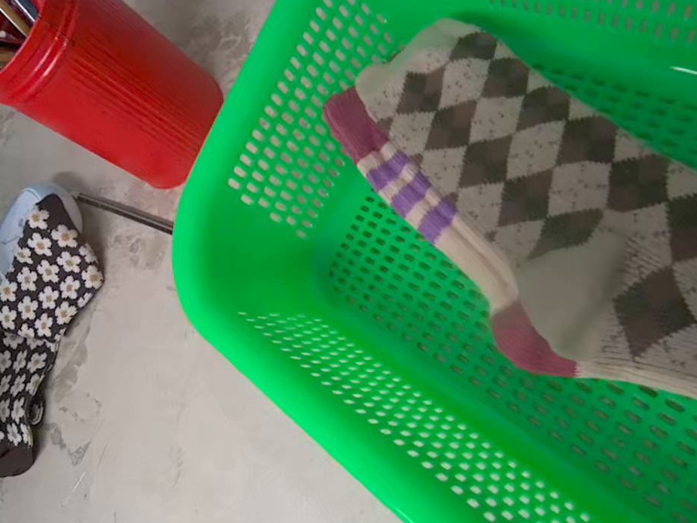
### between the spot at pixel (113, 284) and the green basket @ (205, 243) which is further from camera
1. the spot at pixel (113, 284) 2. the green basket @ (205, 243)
1. the spot at pixel (113, 284)

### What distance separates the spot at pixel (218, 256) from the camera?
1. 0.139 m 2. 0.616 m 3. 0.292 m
3. 0.292 m

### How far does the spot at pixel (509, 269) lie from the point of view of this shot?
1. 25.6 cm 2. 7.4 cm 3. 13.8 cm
1. 25.6 cm

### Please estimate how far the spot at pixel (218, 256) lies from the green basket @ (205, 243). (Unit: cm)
1.0 cm

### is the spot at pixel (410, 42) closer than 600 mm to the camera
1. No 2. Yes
2. Yes

